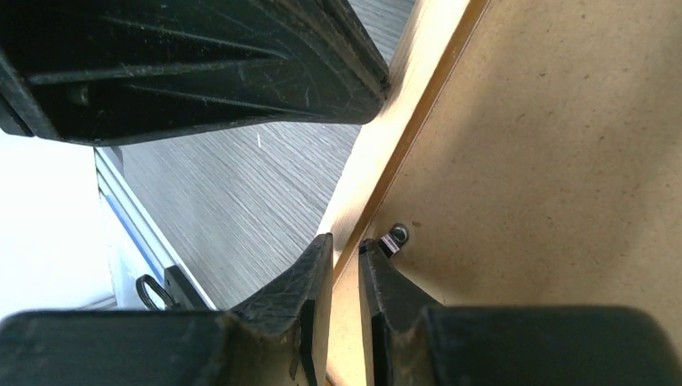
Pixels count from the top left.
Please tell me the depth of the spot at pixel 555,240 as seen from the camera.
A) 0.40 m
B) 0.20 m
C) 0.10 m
C
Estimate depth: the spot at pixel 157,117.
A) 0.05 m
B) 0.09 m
B
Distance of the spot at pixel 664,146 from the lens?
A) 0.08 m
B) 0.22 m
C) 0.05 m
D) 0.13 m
A
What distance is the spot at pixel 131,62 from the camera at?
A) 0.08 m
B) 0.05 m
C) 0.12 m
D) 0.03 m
A
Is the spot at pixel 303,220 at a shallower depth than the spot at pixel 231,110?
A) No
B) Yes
A
